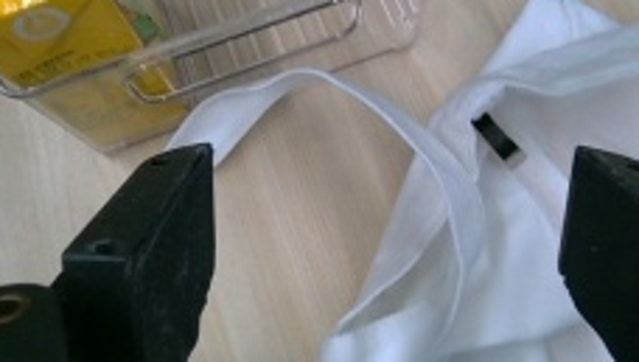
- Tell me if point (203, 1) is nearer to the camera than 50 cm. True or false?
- True
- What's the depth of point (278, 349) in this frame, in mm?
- 242 mm
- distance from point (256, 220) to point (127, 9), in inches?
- 4.1 in
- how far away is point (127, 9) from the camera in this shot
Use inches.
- 7.1 in
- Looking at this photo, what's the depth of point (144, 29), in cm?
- 19.9 cm
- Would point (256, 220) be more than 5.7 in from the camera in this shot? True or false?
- True
